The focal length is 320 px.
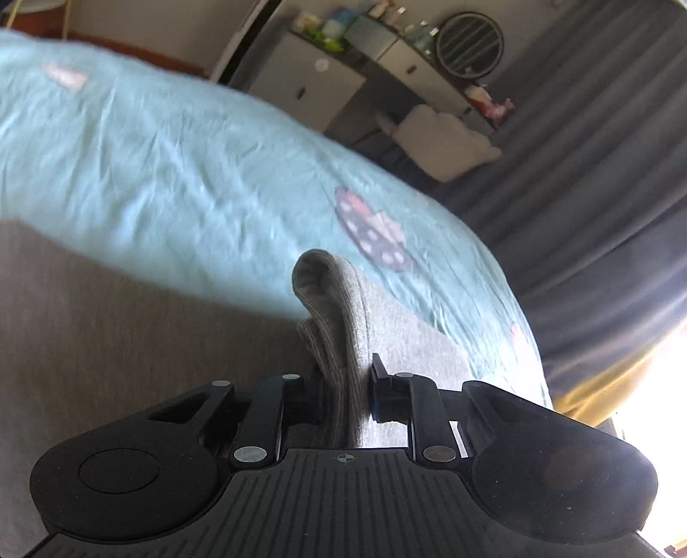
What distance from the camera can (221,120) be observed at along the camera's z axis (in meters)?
0.31

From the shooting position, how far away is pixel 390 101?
1.32m

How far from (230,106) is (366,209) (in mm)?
218

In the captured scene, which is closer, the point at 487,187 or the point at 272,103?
the point at 272,103

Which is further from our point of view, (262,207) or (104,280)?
(262,207)

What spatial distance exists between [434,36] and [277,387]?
1788 millimetres

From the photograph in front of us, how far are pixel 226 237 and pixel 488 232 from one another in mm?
1420

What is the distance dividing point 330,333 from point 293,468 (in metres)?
0.08

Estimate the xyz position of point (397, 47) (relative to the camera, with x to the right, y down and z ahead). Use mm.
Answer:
(202, -952, 1031)

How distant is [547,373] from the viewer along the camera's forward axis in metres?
1.02

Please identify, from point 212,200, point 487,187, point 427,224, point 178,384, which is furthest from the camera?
point 487,187

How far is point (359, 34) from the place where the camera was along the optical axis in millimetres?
1078

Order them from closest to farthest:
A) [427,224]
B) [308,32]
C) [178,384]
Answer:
[178,384] < [427,224] < [308,32]

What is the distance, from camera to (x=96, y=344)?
122 millimetres

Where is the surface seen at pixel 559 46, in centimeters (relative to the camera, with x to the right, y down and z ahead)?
(121.3, -136.4, 114.5)

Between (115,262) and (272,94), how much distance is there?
1199 millimetres

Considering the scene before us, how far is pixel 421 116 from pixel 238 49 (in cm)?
81.8

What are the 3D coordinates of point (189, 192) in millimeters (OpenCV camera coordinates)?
(-125, -74, 230)

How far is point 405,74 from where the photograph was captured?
1.13 meters

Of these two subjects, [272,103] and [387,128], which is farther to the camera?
[387,128]

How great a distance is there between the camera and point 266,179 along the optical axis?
306mm

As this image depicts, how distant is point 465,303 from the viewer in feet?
1.41

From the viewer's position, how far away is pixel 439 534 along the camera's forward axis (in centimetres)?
4.0
